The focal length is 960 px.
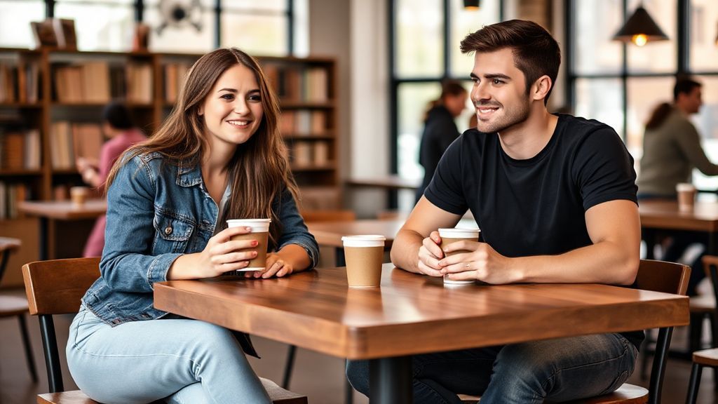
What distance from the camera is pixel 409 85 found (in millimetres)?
9805

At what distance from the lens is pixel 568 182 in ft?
7.21

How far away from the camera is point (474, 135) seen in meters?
2.41

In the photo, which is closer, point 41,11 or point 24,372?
point 24,372

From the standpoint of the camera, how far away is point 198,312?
5.84 ft

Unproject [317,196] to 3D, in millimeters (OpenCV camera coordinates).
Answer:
(-389, -49, 8992)

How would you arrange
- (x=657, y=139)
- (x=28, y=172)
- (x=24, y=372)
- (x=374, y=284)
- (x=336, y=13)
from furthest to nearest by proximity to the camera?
1. (x=336, y=13)
2. (x=28, y=172)
3. (x=657, y=139)
4. (x=24, y=372)
5. (x=374, y=284)

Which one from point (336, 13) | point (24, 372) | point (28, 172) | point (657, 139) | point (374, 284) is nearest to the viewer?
point (374, 284)

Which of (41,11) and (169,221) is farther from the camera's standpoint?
(41,11)

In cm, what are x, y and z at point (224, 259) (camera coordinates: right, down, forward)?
(-27, 11, 191)

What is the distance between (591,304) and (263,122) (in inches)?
40.4

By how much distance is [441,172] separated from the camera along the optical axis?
2.43m

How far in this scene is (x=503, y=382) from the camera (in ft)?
6.17

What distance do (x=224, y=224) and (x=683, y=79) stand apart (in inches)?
200

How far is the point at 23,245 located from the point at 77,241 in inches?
16.7

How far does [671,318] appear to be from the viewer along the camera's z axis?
5.65ft

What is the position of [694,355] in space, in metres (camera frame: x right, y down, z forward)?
(0.97, 0.44, 2.79)

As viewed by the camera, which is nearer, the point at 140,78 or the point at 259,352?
the point at 259,352

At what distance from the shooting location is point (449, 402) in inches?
83.0

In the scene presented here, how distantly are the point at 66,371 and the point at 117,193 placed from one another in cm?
252

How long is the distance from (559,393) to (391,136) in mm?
8066

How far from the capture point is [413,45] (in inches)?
384

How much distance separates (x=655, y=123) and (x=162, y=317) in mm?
4620
